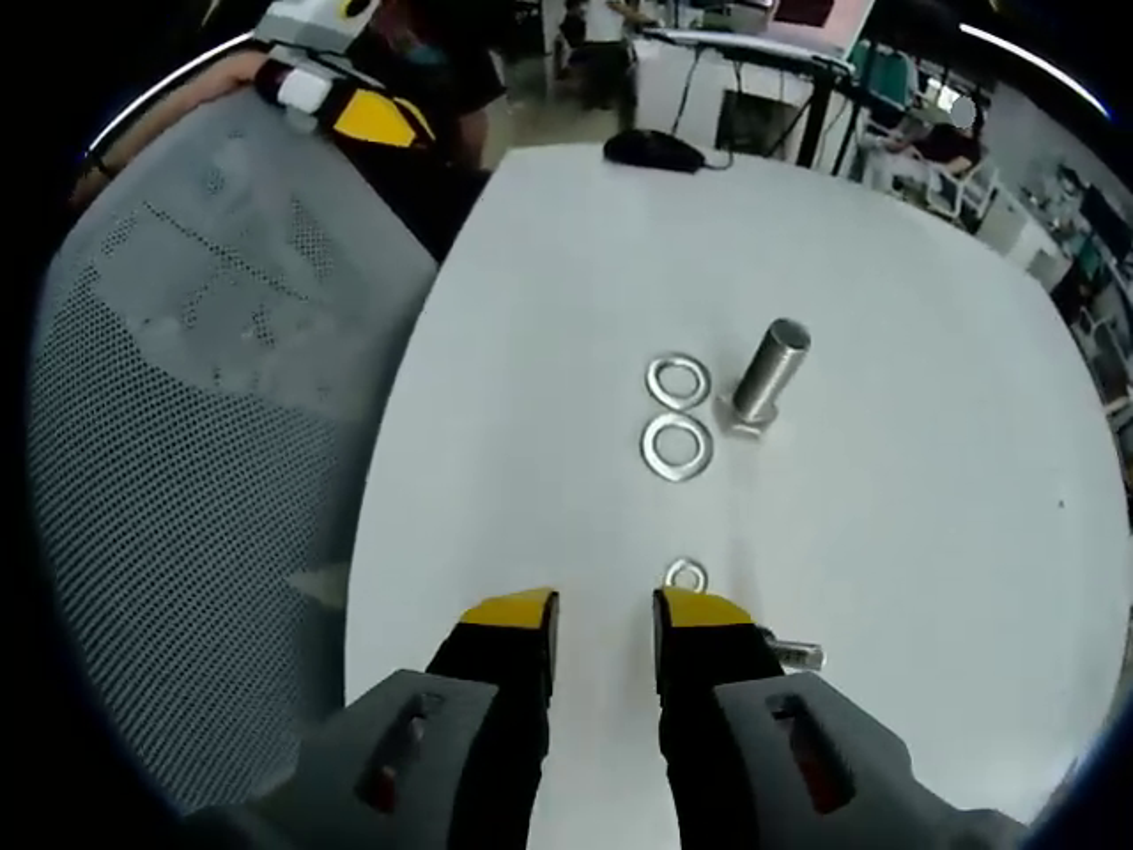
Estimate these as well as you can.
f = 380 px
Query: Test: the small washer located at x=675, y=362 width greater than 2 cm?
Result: Yes
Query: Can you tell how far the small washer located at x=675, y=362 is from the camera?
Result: 20.7 cm
